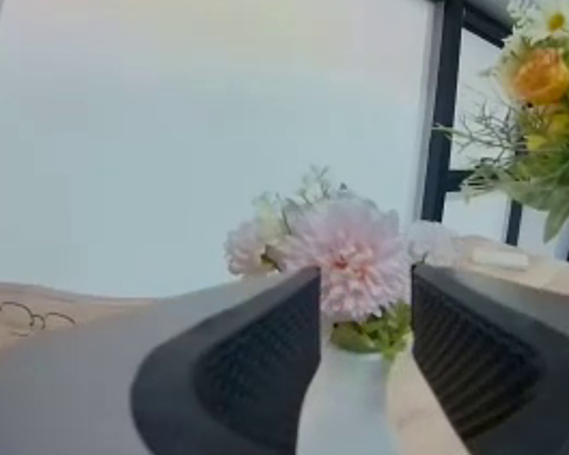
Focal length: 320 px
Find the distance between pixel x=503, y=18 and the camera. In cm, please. 113.3cm
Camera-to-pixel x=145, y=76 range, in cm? 79.8cm
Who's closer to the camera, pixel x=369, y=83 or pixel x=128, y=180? pixel x=128, y=180
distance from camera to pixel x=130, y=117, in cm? 82.7cm
